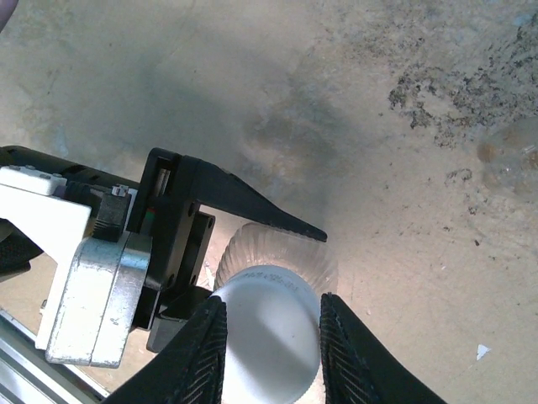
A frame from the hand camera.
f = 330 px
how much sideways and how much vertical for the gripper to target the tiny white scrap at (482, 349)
That's 17.9 centimeters to the right and 16.9 centimeters down.
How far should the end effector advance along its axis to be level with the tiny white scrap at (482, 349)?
Roughly 12.0 centimeters ahead of the tips.
